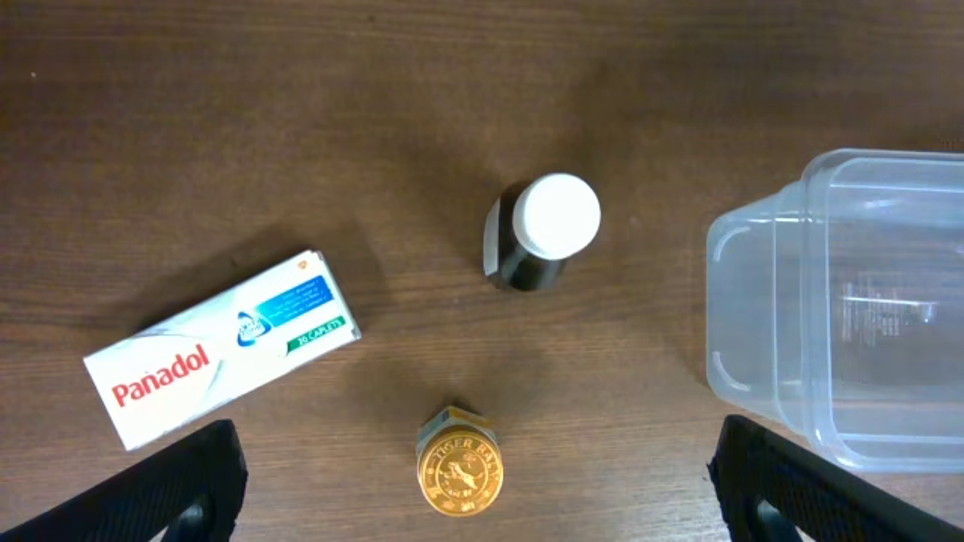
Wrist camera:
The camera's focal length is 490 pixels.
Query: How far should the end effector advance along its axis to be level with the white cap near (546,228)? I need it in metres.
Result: The white cap near (546,228) is 0.096m ahead.
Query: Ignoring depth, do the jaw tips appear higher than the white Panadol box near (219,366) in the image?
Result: No.
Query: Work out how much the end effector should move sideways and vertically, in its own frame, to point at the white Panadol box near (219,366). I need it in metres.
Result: Move the gripper 0.129m to the left and 0.074m down.
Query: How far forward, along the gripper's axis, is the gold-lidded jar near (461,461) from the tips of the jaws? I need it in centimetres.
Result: Estimated 9.3cm.
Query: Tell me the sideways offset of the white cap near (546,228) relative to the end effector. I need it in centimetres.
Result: Best guess: 2.3cm to the right.
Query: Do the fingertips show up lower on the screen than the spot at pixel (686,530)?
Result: No.
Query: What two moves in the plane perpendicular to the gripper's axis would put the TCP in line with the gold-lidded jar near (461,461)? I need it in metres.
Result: The sideways and vertical offset from the gripper's axis to the gold-lidded jar near (461,461) is 0.009m to the left and 0.105m down.
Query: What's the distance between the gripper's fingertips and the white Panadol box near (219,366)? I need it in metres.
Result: About 0.192m.
